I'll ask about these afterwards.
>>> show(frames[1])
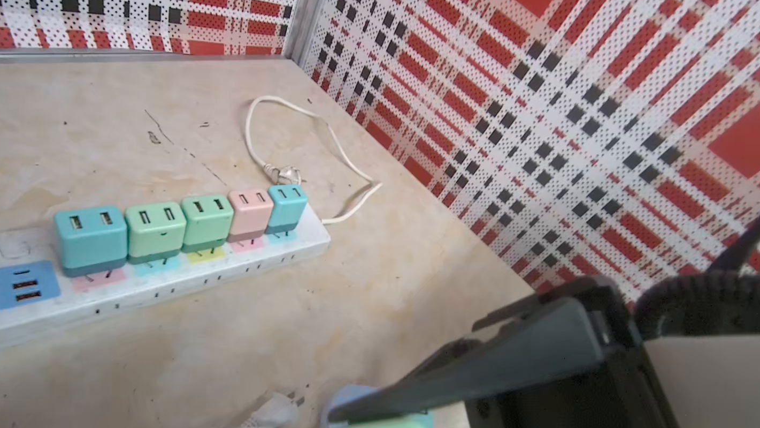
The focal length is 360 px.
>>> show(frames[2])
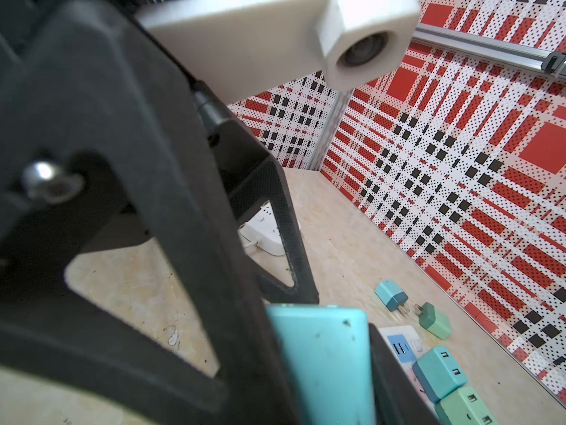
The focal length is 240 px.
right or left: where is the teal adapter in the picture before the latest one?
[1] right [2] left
2

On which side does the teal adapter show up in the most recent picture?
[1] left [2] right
2

